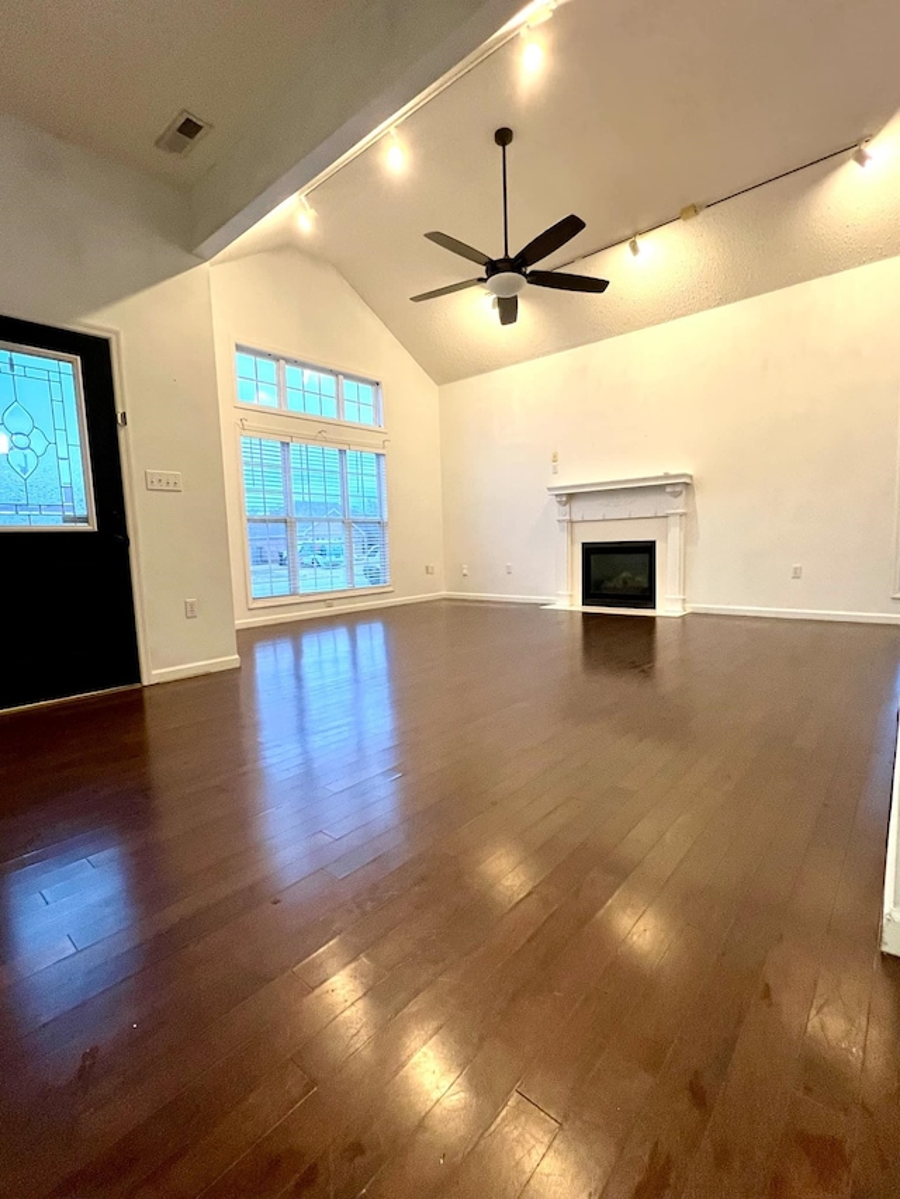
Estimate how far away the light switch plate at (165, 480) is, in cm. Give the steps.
Opposite edges: (145, 480), (181, 482)
Physical size ≈ 23.3 cm
Size in the image = √((181 - 145)² + (482 - 480)²) = 36 px
Focal length ≈ 530 px
Distance = focal length × physical size / size in the image = 530 × 23.3 / 36 = 343.0 cm
